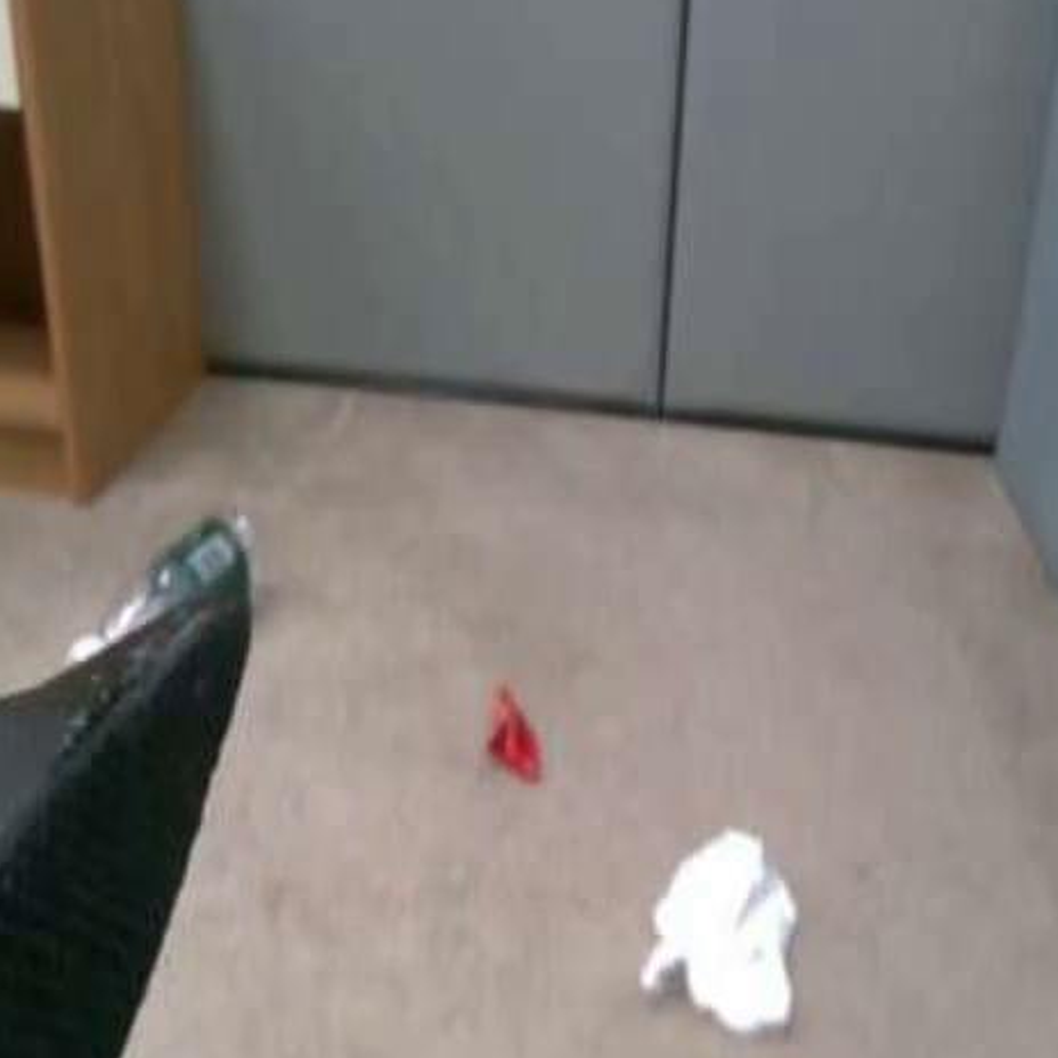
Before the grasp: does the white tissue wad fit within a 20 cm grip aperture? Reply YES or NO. YES.
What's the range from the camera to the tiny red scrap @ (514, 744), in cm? 83.1 cm.
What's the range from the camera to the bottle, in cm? 90.7 cm.
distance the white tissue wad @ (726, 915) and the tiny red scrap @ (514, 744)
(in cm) 22.6 cm.
